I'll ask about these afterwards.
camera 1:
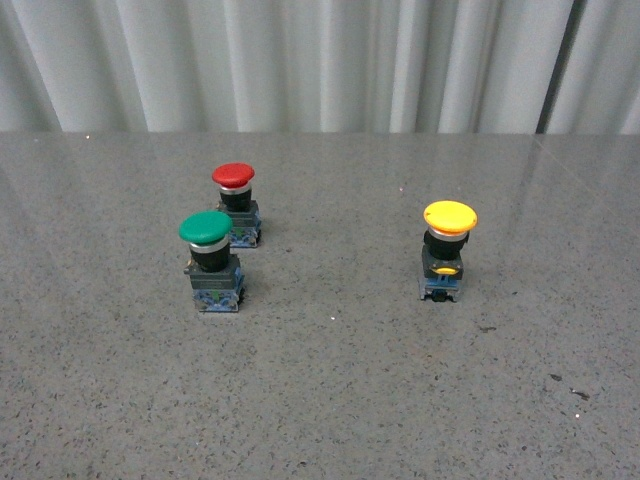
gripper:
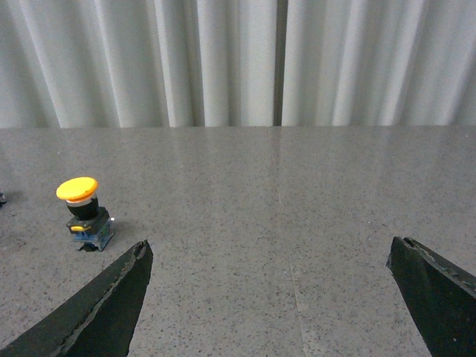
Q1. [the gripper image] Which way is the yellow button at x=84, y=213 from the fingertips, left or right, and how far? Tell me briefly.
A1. Looks like 17.2 cm to the left.

